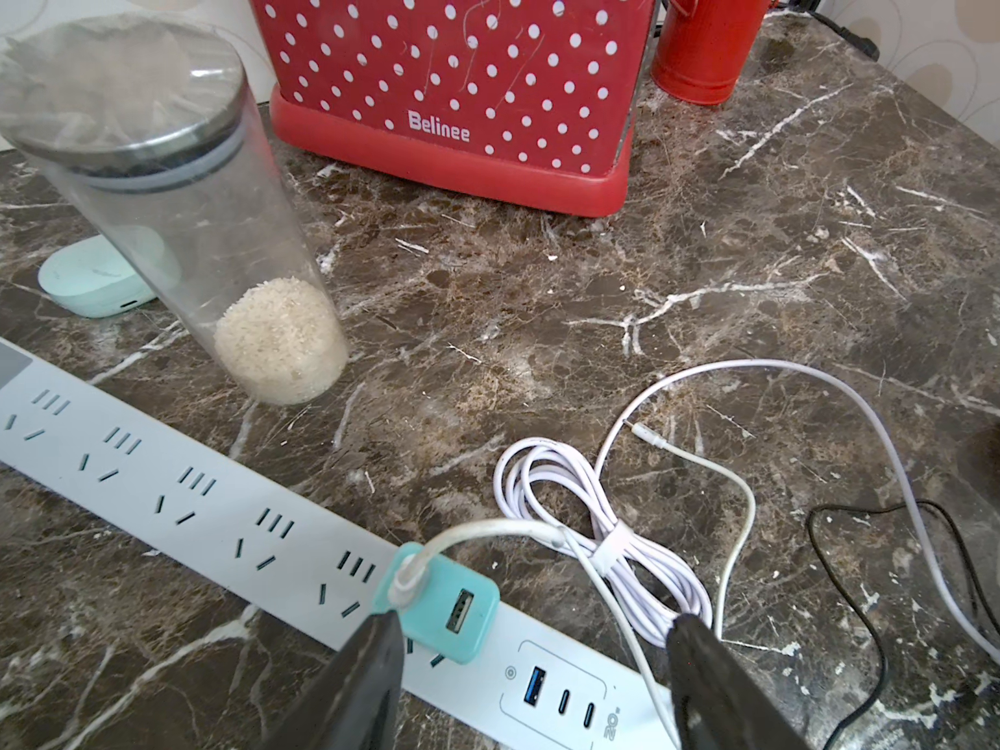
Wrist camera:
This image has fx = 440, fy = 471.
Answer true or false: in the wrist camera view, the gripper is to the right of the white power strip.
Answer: true
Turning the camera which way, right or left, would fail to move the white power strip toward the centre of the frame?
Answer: right
